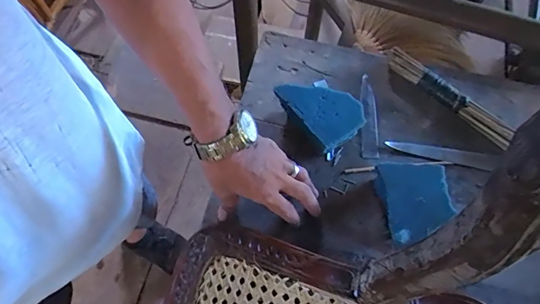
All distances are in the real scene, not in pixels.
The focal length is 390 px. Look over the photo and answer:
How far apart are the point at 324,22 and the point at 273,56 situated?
3.193ft

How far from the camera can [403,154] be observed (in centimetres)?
56.7

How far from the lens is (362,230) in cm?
51.6

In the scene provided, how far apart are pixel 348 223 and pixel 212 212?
18.2 cm

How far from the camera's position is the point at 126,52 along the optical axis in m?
1.342

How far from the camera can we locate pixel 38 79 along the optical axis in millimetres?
273

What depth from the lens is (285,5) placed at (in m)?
1.736

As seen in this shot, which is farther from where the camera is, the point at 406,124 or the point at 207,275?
the point at 406,124

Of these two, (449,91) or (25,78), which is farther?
(449,91)

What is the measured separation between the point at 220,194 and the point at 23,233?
7.91 inches

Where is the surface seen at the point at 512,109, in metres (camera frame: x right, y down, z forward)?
(0.349, -0.062, 0.562)

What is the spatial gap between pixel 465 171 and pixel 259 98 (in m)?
0.322

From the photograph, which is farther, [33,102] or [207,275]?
[207,275]

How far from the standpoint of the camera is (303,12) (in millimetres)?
1658

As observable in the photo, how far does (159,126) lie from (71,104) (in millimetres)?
1021

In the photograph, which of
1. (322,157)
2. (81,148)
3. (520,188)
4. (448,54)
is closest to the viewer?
(520,188)

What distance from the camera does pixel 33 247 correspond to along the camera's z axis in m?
0.407

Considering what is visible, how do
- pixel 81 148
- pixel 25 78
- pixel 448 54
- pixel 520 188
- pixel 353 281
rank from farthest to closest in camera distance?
pixel 448 54, pixel 353 281, pixel 81 148, pixel 25 78, pixel 520 188

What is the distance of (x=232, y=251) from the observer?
474 mm

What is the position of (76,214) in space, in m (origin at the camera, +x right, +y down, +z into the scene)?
(-0.210, 0.068, 0.424)

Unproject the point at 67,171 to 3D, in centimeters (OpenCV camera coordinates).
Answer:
(-18.9, 1.8, 36.4)

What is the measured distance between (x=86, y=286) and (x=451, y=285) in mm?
1069

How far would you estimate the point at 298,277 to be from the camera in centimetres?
45.8
